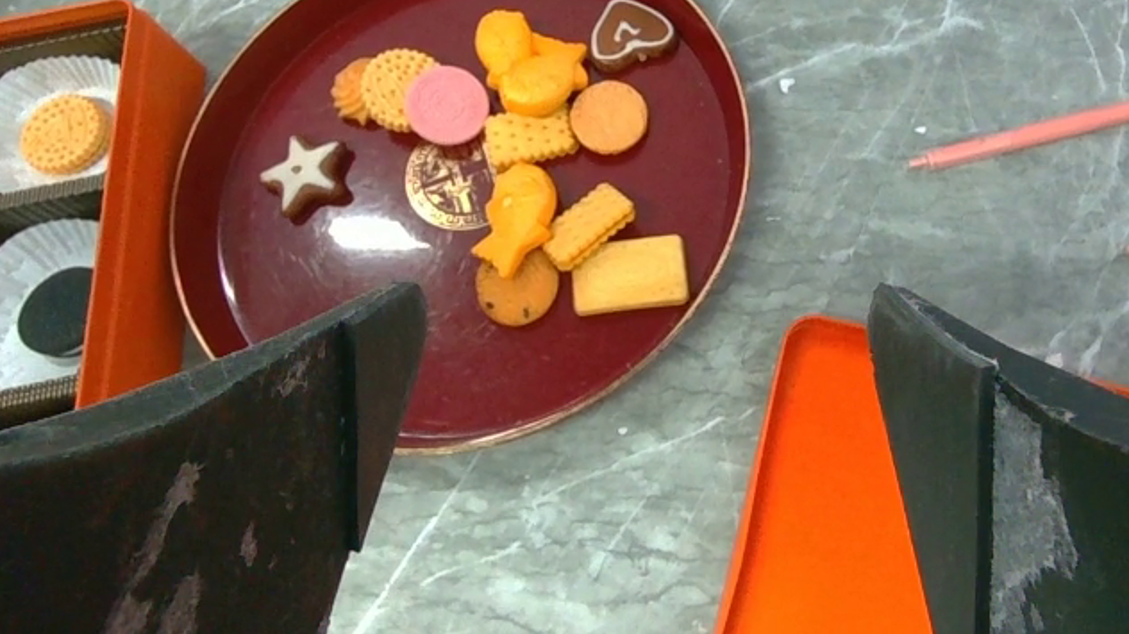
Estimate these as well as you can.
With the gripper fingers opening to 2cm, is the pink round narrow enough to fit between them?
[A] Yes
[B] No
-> B
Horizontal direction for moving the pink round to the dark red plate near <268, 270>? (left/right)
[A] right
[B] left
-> B
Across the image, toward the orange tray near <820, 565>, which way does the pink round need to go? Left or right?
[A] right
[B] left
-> A
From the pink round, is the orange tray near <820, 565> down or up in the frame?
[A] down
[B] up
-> A
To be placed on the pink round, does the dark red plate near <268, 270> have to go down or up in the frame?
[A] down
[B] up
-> B
